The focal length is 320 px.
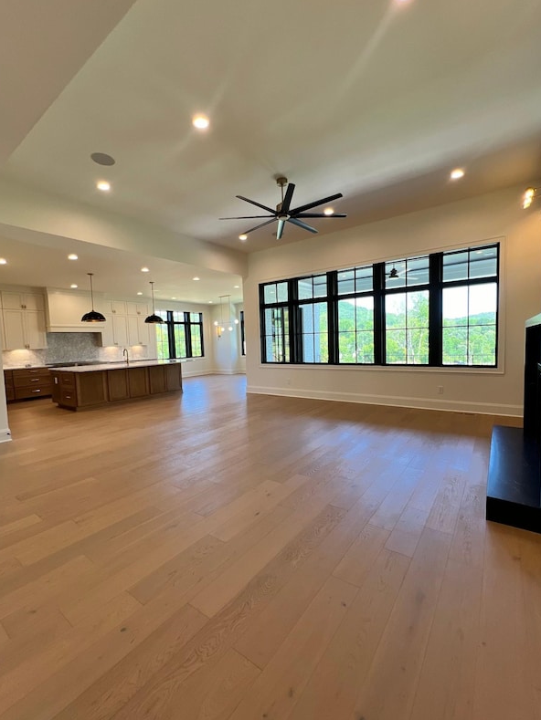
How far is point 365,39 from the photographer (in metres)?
2.30

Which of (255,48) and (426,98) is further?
(426,98)

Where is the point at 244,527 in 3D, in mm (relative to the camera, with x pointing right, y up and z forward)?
(-180, -1158, 2200)

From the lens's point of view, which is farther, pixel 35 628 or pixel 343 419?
pixel 343 419

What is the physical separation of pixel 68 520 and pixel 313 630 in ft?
6.31

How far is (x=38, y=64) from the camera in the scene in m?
1.88

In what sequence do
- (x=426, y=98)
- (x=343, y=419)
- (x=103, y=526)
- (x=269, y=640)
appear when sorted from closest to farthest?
(x=269, y=640) < (x=103, y=526) < (x=426, y=98) < (x=343, y=419)

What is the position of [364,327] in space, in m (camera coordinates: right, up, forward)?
(1.81, 0.63, 6.28)

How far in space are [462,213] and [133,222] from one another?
205 inches

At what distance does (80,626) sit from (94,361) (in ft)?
30.9

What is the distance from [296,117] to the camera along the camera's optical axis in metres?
3.04

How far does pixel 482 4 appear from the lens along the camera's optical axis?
2102 millimetres

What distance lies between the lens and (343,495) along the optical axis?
264cm

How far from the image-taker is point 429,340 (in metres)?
5.53

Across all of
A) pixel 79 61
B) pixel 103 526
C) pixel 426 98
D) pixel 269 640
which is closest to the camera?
pixel 269 640

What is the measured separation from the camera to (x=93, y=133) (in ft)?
10.2

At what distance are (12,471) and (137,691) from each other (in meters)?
3.10

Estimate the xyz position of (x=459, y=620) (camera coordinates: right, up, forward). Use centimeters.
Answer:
(85, -119, 145)

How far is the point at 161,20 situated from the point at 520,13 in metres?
2.33

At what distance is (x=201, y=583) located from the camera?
5.61 ft

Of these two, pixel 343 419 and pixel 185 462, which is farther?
pixel 343 419

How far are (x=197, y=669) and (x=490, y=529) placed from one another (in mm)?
1943

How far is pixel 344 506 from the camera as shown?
96.5 inches
